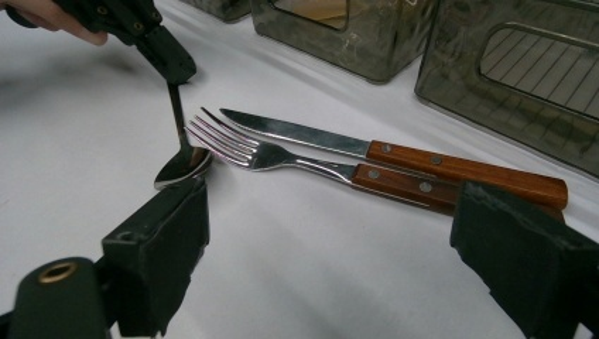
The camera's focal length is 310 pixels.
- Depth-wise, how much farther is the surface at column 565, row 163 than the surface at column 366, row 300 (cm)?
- 3.3 cm.
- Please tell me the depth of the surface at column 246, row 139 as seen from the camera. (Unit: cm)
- 20.0 cm.
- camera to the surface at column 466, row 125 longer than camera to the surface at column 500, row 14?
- Yep.
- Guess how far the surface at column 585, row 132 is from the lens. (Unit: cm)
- 14.8 cm.
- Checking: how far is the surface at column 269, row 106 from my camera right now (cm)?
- 22.1 cm.
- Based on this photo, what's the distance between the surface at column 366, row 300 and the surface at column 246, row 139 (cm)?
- 12.0 cm.
